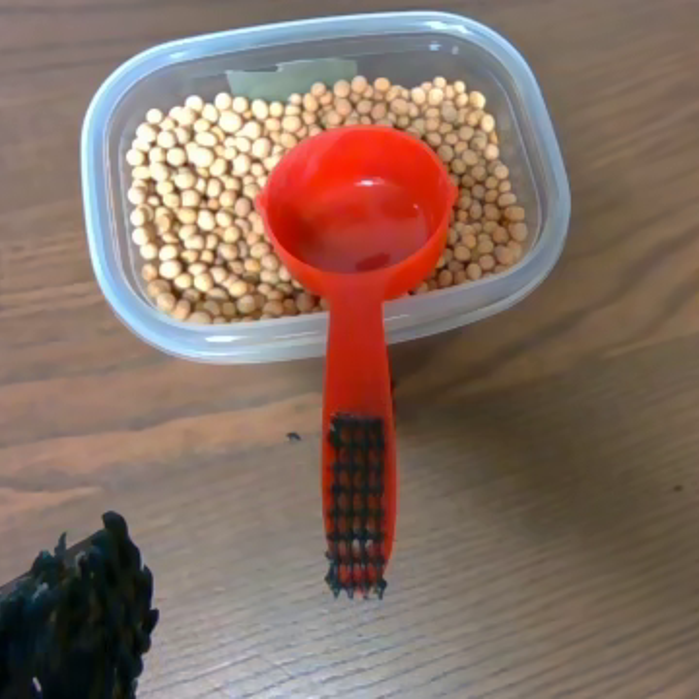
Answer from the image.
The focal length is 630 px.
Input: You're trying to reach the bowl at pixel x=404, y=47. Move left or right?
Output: Left, as far as I can tell.
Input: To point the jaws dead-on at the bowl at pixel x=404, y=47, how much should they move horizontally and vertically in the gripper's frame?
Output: It's 15 mm to the left and 75 mm up.
